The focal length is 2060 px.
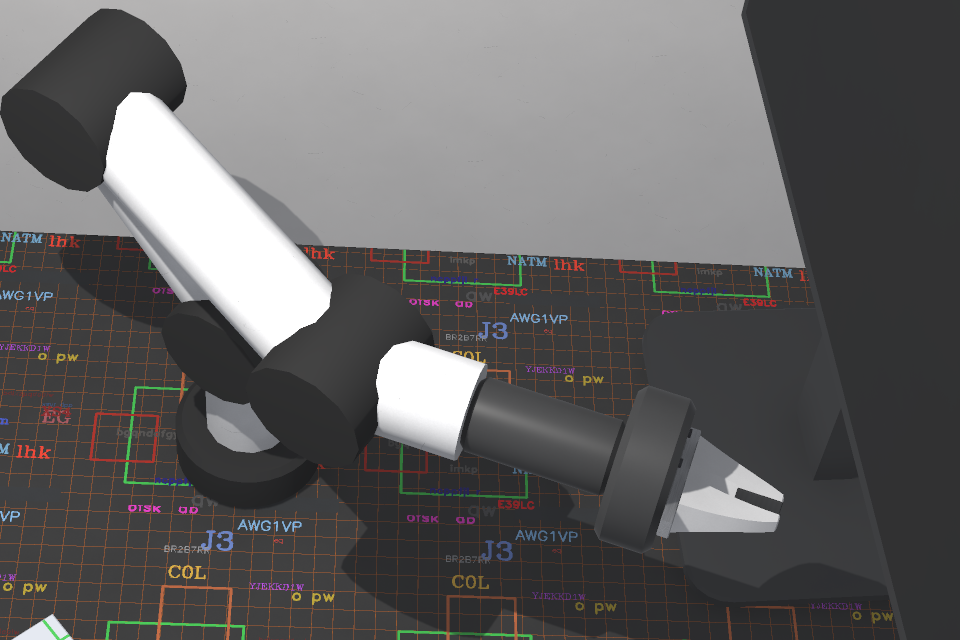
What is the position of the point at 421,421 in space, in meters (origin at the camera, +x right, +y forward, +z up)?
(-0.029, 1.024, -0.051)

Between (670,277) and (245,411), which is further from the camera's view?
(670,277)

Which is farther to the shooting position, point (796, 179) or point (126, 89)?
point (796, 179)

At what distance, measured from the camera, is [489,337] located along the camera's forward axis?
1344mm

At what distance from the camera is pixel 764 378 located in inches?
52.35

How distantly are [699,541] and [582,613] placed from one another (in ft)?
0.284

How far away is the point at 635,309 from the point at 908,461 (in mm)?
327

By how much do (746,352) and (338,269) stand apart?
275 mm

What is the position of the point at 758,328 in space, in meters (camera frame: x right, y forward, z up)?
(0.183, 1.355, -0.006)

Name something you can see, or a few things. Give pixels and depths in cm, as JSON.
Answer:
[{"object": "monitor", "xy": [877, 316], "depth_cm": 111.9}]

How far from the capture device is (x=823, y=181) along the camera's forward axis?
3.971ft

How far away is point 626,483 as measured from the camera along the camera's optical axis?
99.6 cm

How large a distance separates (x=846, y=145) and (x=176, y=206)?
0.381 m

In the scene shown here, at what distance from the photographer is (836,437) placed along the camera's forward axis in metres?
1.247

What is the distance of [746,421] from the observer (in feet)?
4.289

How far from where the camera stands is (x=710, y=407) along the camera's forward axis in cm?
131.2

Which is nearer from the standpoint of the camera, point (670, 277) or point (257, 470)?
point (257, 470)

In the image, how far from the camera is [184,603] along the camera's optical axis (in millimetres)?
1204
